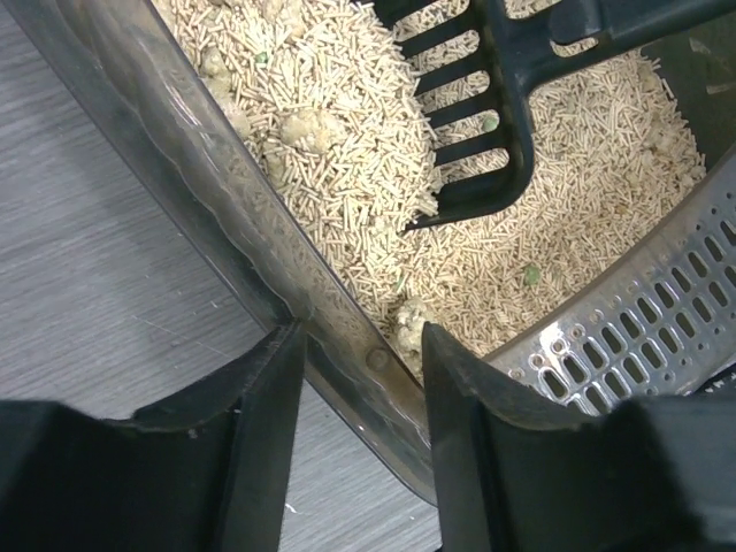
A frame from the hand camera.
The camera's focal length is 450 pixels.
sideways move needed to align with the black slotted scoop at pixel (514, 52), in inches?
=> Right: 2 in
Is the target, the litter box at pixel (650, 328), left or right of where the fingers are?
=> Right
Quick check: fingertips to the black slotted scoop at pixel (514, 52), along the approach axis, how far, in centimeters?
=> ~7 cm
